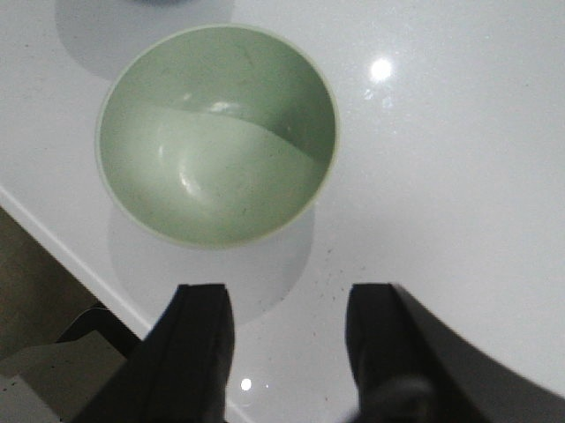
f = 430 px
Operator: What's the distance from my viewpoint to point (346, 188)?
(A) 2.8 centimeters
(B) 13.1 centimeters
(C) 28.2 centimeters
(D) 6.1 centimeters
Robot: (C) 28.2 centimeters
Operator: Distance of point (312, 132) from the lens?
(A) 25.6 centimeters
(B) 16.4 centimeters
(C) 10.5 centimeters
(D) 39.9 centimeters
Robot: (A) 25.6 centimeters
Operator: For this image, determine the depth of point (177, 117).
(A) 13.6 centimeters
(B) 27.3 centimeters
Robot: (B) 27.3 centimeters
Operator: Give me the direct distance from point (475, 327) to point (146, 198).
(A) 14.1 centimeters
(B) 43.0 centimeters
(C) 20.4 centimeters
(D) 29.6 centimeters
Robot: (C) 20.4 centimeters
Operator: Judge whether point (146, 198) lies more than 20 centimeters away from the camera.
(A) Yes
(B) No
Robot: (A) Yes
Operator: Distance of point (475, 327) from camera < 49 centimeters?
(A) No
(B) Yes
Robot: (B) Yes
